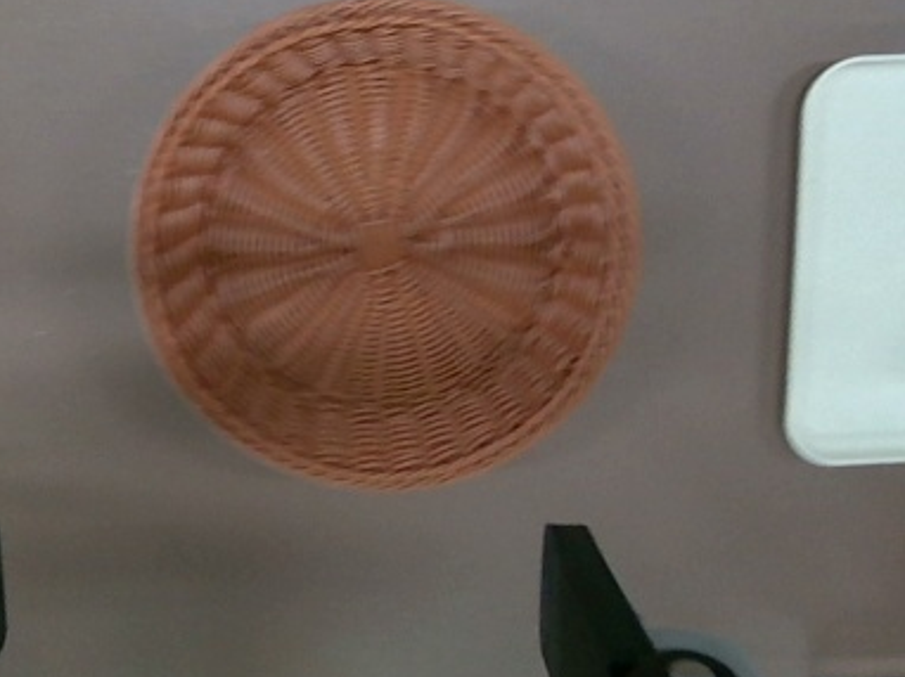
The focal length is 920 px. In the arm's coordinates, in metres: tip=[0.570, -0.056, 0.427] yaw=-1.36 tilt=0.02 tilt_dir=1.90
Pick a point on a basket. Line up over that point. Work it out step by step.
Basket: at (387, 240)
Where the gripper would land: (338, 215)
Gap right in the image ≈ 0.030 m
Gap up in the image ≈ -0.016 m
Image right, in the arm's axes = (cos(yaw), sin(yaw)) = (cos(-1.36), sin(-1.36)) = (0.209, -0.978)
Image up, in the arm's axes = (-sin(yaw), cos(yaw)) = (0.978, 0.209)
Move = gap right × image right + gap up × image up = 0.030 × (0.209, -0.978) + (-0.016) × (0.978, 0.209) = (-0.009, -0.033) m
Target = tip + move = (0.570, -0.056) + (-0.009, -0.033) = (0.561, -0.089) m
Distance to move = √((-0.009)² + (-0.033)²) = 0.034 m
Lined up before moving (within 0.02 m)? 0.034 ≥ 0.02, so no
